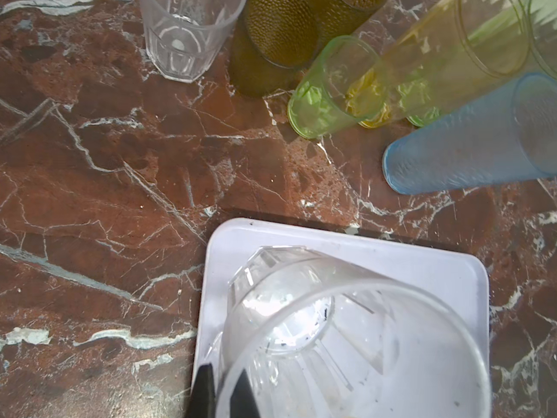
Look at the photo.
Q1. Is it the surface at column 113, row 63 or the surface at column 556, row 74 that's closer to the camera?
A1. I'd say the surface at column 113, row 63.

Q2. What is the distance between the surface at column 20, row 187 and the surface at column 556, row 74, measured point to point?
A2. About 47.7 cm apart.

Q3. Need the closer of the surface at column 72, row 355 and the surface at column 485, row 179 to the camera.
A3. The surface at column 72, row 355 is nearer the lens.

Q4. Quick one: depth of the surface at column 80, row 112?
A4. It's 24.2 cm away.

Q5. Of the surface at column 299, row 171 and the surface at column 20, row 187, which has the smaller depth?
A5. That would be the surface at column 20, row 187.

